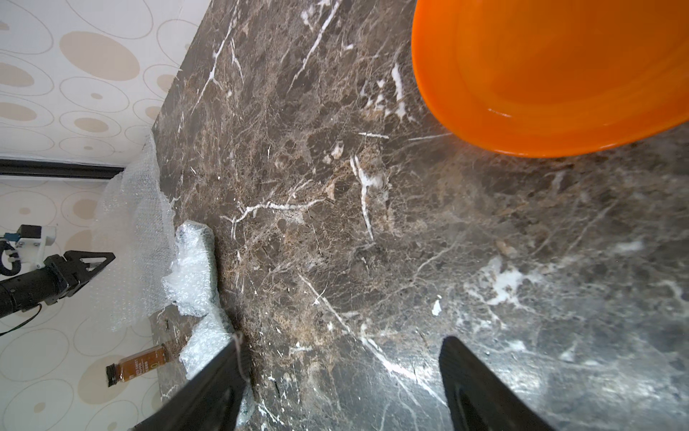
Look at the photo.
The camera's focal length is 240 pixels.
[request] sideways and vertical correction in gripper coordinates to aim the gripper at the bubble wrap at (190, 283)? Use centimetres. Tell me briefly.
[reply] It's 24.2 cm left and 17.2 cm down.
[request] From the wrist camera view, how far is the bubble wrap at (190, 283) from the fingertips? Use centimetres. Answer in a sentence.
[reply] The distance separating the bubble wrap at (190, 283) from the fingertips is 37.5 cm.
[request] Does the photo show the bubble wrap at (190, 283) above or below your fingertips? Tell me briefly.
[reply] The bubble wrap at (190, 283) appears above the fingertips in the photo.
